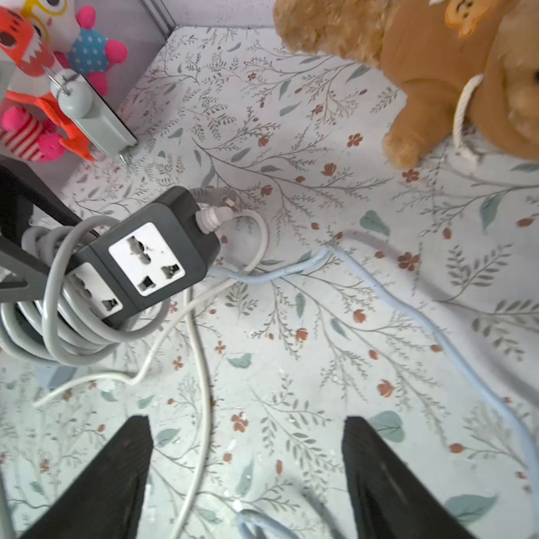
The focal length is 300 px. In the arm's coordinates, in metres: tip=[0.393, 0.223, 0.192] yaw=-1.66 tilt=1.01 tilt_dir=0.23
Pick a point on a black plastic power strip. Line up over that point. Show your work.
Black plastic power strip: pixel (144, 259)
Going straight down, the gripper lands at: (349, 432)
Error right in the image ≈ -0.075 m
Error up in the image ≈ 0.083 m
Image right, in the arm's axes = (cos(yaw), sin(yaw)) = (cos(-1.66), sin(-1.66)) = (-0.089, -0.996)
Image up, in the arm's axes = (-sin(yaw), cos(yaw)) = (0.996, -0.089)
Move = error right * image right + error up * image up = -0.075 * (-0.089, -0.996) + 0.083 * (0.996, -0.089) = (0.089, 0.067) m
Target = tip + move = (0.393, 0.223) + (0.089, 0.067) = (0.482, 0.290) m
Distance to move = sqrt(0.089^2 + 0.067^2) = 0.111 m
Lined up before moving (within 0.02 m)? 0.111 >= 0.02, so no
